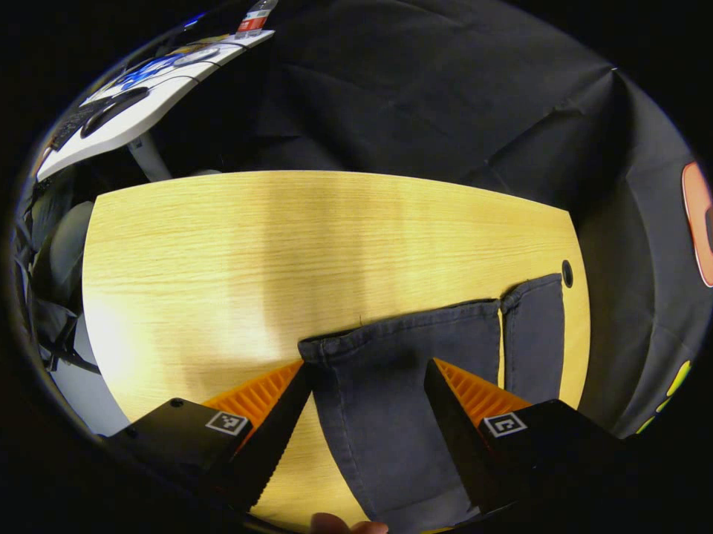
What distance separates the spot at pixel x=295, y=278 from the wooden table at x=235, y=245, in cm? approximately 5.3 cm
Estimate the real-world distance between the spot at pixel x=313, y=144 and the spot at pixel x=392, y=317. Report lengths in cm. approximately 77.0 cm
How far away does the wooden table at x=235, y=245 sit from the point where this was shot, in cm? approximately 15.8 cm
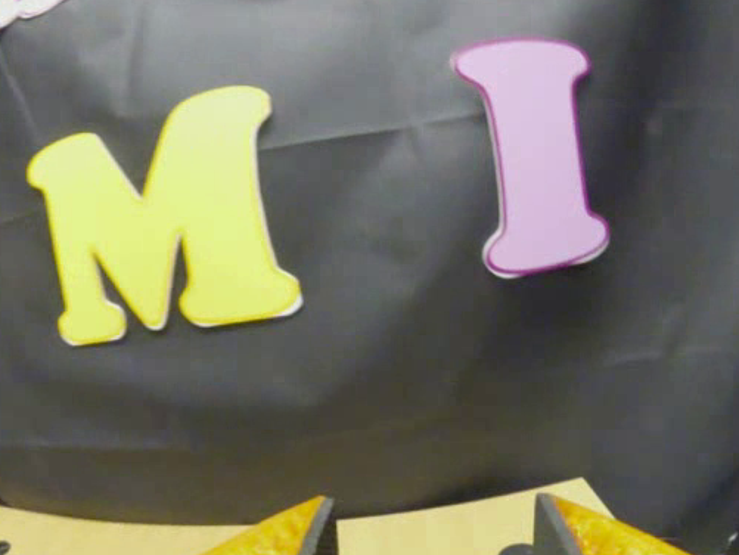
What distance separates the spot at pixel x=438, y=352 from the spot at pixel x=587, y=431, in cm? approximately 23.5 cm
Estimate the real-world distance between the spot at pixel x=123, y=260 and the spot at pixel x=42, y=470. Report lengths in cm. approximately 38.0 cm
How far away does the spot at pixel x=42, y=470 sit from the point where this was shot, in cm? approximately 51.7 cm
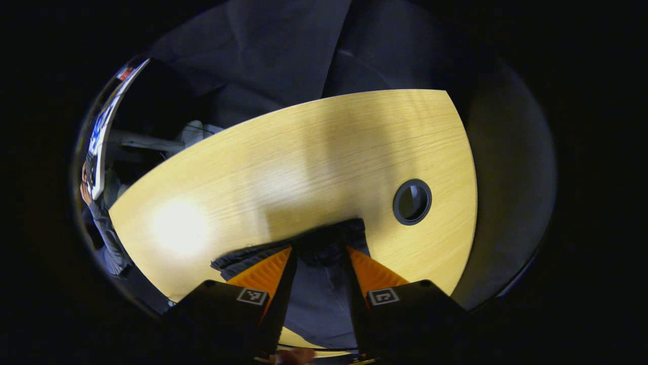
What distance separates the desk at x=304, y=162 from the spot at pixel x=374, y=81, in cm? approximately 35.4 cm
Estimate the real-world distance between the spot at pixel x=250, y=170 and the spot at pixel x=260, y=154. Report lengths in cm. approximately 2.0 cm
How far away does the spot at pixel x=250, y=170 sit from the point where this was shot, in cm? approximately 14.6 cm
